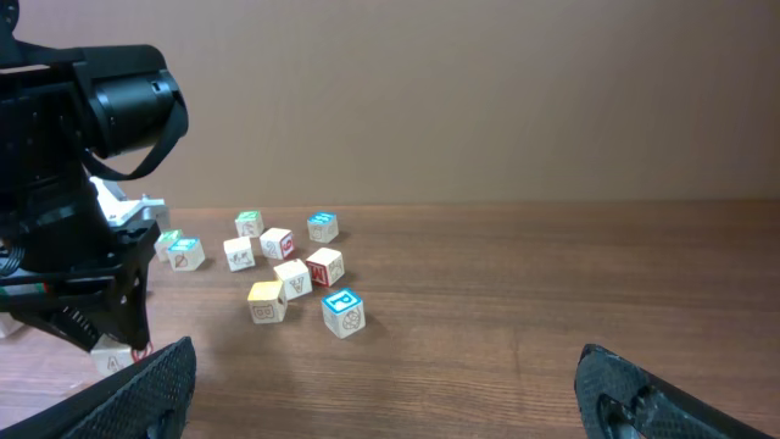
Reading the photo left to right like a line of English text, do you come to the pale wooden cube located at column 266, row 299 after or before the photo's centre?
before
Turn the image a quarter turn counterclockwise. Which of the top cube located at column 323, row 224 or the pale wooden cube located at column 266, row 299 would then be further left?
the top cube
